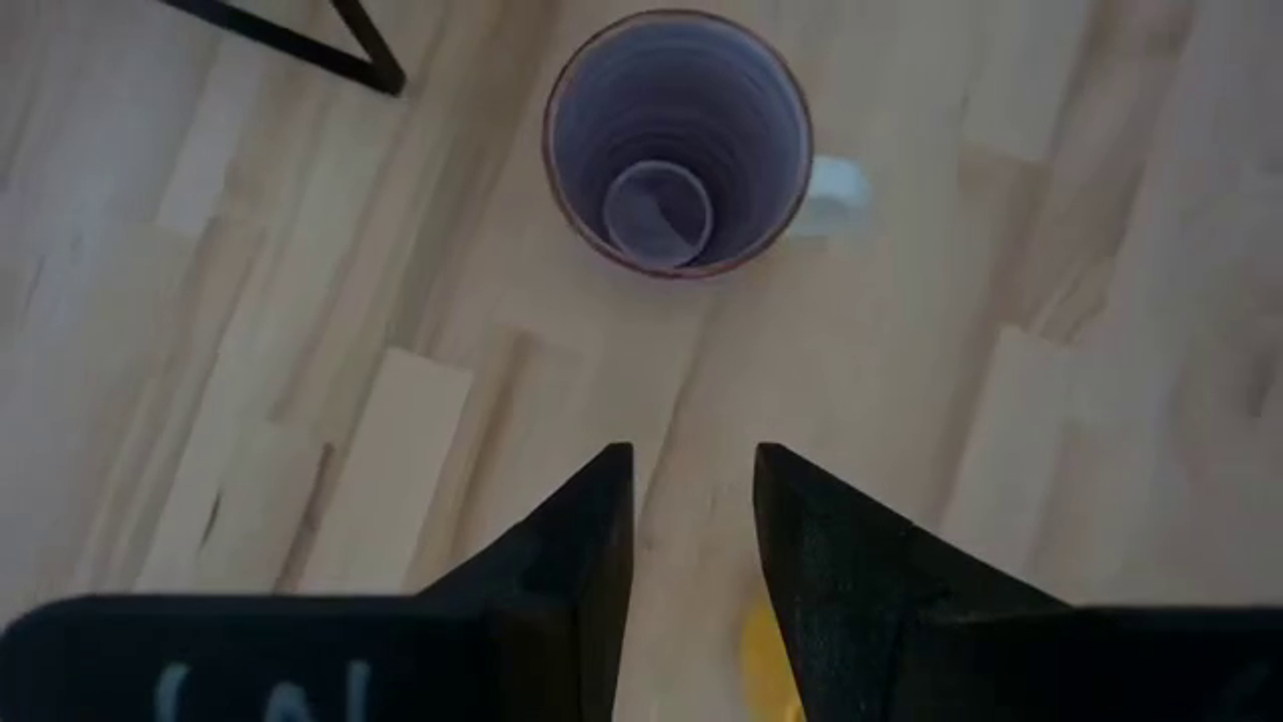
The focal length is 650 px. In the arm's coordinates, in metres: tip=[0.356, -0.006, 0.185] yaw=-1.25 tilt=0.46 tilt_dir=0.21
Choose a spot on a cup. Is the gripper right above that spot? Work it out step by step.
Cup: pixel (692, 179)
Spot straight below the gripper: (646, 455)
Gap right in the image ≈ 0.021 m
Gap up in the image ≈ 0.126 m
Image right, in the arm's axes = (cos(yaw), sin(yaw)) = (cos(-1.25), sin(-1.25)) = (0.315, -0.949)
Image up, in the arm's axes = (-sin(yaw), cos(yaw)) = (0.949, 0.315)
Move = gap right * image right + gap up * image up = 0.021 * (0.315, -0.949) + 0.126 * (0.949, 0.315) = (0.126, 0.020) m
New position = tip + move = (0.356, -0.006) + (0.126, 0.020) = (0.482, 0.014) m
Length of the move = sqrt(0.126^2 + 0.020^2) = 0.128 m
Lined up (within 0.02 m)? 0.128 >= 0.02, so no
